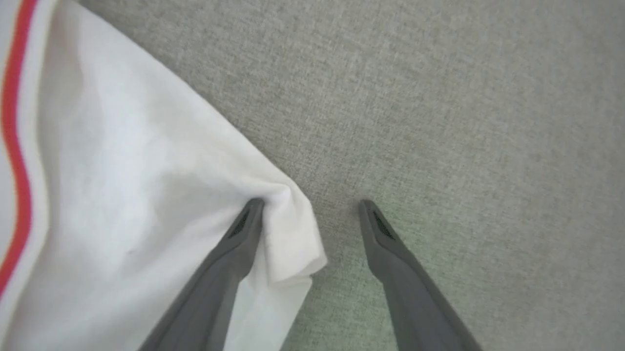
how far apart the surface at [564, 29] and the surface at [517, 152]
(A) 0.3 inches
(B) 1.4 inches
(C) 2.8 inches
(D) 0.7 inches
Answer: C
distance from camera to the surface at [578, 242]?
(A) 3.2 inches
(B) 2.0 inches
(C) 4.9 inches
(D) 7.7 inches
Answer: C
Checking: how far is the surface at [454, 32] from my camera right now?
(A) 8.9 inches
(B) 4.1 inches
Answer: B
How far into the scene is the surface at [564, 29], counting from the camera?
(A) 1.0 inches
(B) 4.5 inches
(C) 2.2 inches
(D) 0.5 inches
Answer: B
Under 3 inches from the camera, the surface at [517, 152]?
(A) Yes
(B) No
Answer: B
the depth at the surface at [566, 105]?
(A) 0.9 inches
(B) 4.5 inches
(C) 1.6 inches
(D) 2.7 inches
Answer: B
